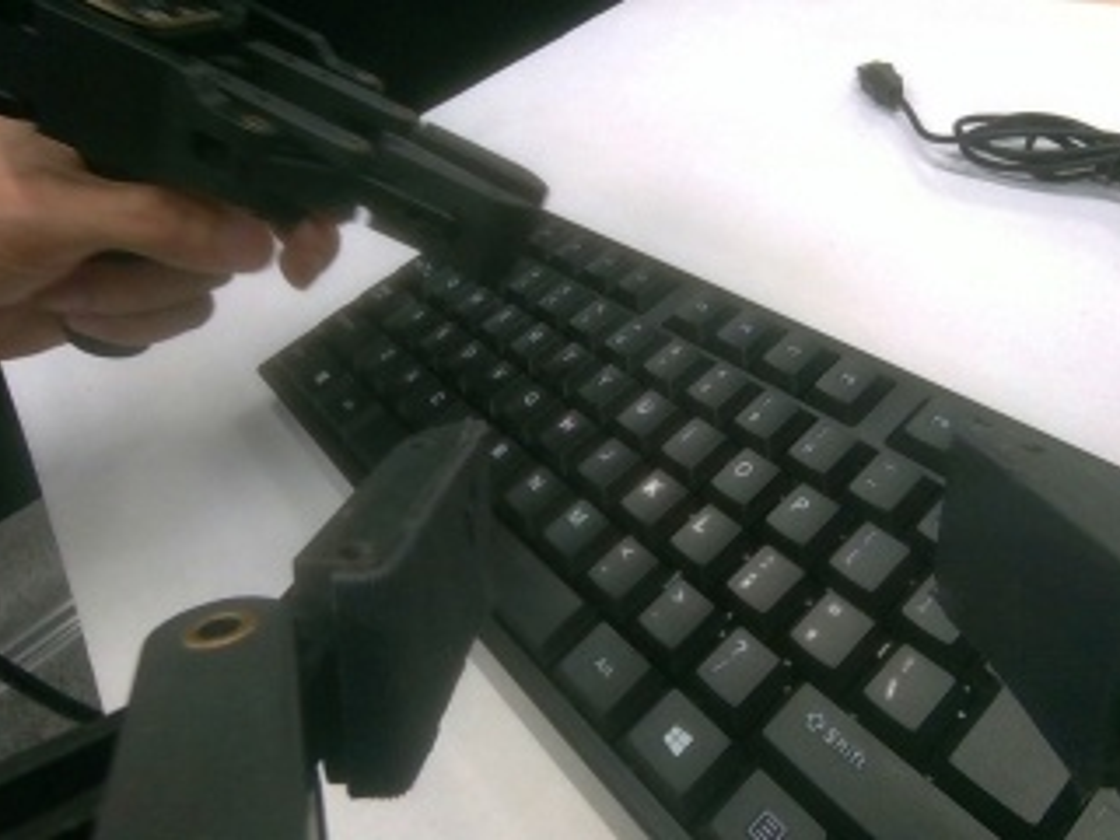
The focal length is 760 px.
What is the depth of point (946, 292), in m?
0.254
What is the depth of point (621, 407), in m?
0.224
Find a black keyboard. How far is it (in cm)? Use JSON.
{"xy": [726, 638], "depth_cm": 16.4}
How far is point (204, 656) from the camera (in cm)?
6.1
